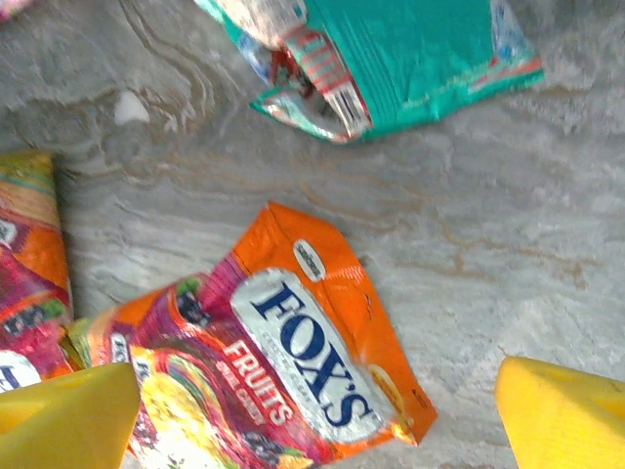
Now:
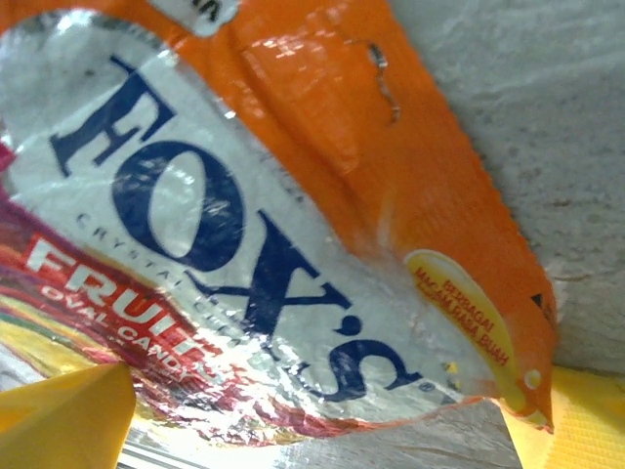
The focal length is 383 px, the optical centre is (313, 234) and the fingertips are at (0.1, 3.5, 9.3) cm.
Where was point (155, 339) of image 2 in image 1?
[254, 398]
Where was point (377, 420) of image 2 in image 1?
[349, 440]
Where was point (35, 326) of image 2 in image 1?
[191, 386]
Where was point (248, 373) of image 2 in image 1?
[300, 412]
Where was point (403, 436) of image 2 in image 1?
out of view
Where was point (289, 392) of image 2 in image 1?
[316, 423]
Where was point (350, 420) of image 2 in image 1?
[335, 443]
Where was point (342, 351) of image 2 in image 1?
[347, 398]
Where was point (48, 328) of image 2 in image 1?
[197, 388]
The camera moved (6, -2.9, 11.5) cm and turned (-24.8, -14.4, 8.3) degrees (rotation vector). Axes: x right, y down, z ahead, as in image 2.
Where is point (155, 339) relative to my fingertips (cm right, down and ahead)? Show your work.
In image 1: (254, 398)
Lens distortion: small
With the camera's turn undone = (254, 398) rotated by (24.8, 14.4, -8.3) degrees = (364, 222)
Disparity in x = 364 − 155 = 209 px
Pixels from centre = 364 − 313 = 51 px
Depth = (focal length × move right − pixels from centre × move ahead) ÷ disparity = (383 × 6 − 51 × 11.5) ÷ 209 = (2298 − 586.5) ÷ 209 = 1711.5 ÷ 209 = 8.2 cm
Right of the camera = (x − centre x) × depth ÷ focal length = (155 − 313) × 8.2 ÷ 383 = -3.4 cm
Down from the camera = (y − centre y) × depth ÷ focal length = (339 − 234) × 8.2 ÷ 383 = 2.2 cm
From the fingertips = (right, down, depth) − fingertips = (-3.4, 2.2, 8.2) − (0.1, 3.5, 9.3) = (-3.5, -1.3, -1.1) cm
If I closed now, would that point be between the fingertips? maybe
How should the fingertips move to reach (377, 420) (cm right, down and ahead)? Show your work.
In image 1: (349, 440)
Lens distortion: small
With the camera's turn undone = (349, 440) rotated by (24.8, 14.4, -8.3) degrees = (458, 250)
Disparity in y = 250 − 420 = -170 px
Pixels from centre = 250 − 234 = 16 px
Depth = (focal length × move down − pixels from centre × move ahead) ÷ disparity = (383 × (-2.9) − 16 × 11.5) ÷ (-170) = (-1110.7 − 184) ÷ (-170) = -1294.7 ÷ (-170) = 7.6 cm
Right of the camera = (x − centre x) × depth ÷ focal length = (377 − 313) × 7.6 ÷ 383 = 1.3 cm
Down from the camera = (y − centre y) × depth ÷ focal length = (420 − 234) × 7.6 ÷ 383 = 3.7 cm
From the fingertips = (right, down, depth) − fingertips = (1.3, 3.7, 7.6) − (0.1, 3.5, 9.3) = (1.2, 0.2, -1.7) cm
If I closed now, would that point be between the fingertips? yes
